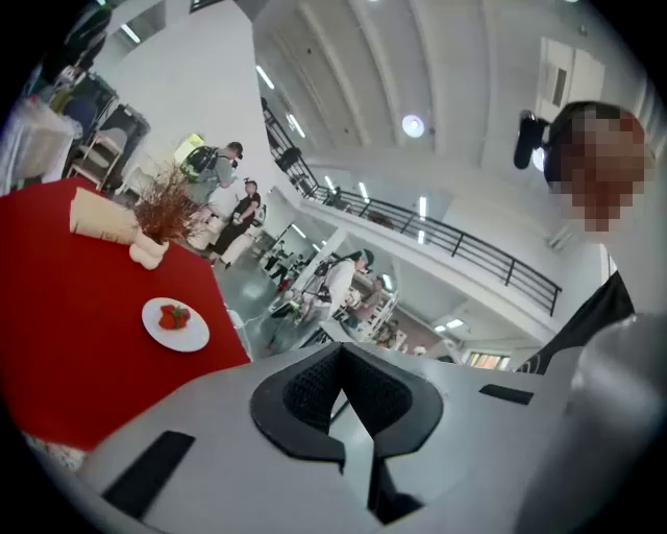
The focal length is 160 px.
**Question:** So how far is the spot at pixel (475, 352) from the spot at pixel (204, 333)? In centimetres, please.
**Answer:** 671.5

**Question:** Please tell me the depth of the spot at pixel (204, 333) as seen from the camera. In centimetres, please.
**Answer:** 27.8

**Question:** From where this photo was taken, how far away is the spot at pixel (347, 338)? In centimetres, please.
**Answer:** 124.1

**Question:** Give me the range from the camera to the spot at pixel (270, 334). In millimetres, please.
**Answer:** 1965

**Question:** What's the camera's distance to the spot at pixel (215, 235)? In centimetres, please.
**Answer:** 233.8

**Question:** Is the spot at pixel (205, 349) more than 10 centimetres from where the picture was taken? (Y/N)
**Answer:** Y

